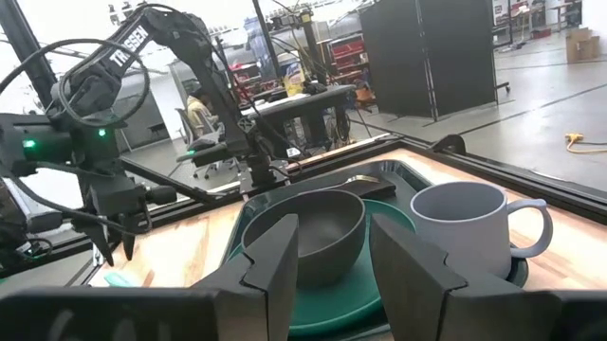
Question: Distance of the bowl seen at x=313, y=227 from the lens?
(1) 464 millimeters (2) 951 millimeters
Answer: 1

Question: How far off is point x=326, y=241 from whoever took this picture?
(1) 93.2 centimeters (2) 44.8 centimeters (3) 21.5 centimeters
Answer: 2

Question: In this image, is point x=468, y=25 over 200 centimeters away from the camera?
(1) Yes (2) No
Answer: 1

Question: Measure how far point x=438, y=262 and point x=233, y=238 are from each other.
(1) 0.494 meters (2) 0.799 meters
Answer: 1

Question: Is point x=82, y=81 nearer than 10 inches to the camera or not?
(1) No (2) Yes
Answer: 1

